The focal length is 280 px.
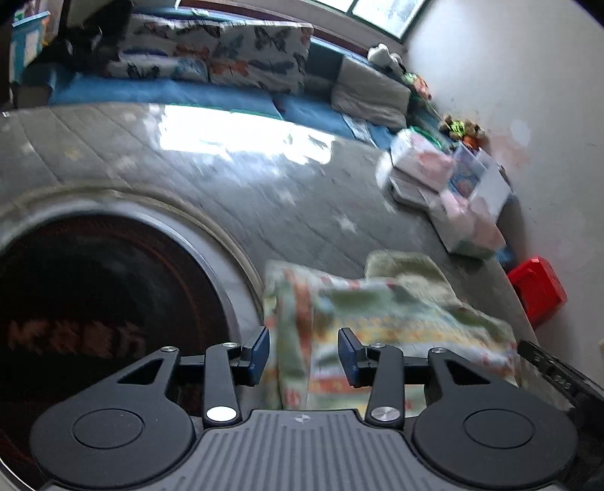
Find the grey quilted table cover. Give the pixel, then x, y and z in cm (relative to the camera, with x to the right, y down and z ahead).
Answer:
(242, 181), at (-6.6, -9.0, 28.5)

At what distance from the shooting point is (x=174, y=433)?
47 millimetres

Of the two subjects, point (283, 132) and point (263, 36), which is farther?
point (263, 36)

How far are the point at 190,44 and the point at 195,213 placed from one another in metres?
1.549

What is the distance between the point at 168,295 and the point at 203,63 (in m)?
1.585

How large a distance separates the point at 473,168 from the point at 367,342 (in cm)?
165.6

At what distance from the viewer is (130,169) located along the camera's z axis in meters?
0.235

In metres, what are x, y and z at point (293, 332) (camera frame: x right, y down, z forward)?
(-0.007, 0.044, 0.182)

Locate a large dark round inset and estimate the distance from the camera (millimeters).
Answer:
[98, 310], 155 millimeters

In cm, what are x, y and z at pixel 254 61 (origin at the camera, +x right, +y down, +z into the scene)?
(-28.9, -118.6, 130.0)

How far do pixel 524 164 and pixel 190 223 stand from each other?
1.919 m

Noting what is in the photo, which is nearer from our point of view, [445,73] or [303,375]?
[303,375]

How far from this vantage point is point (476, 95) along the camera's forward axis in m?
1.515

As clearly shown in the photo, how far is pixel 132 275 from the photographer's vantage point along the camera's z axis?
18.1cm

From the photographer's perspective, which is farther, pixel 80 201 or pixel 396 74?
pixel 396 74

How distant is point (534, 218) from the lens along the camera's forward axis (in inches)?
49.22

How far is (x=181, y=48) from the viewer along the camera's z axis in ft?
3.569

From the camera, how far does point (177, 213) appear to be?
0.750ft

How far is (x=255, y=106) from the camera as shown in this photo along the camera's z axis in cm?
119.2
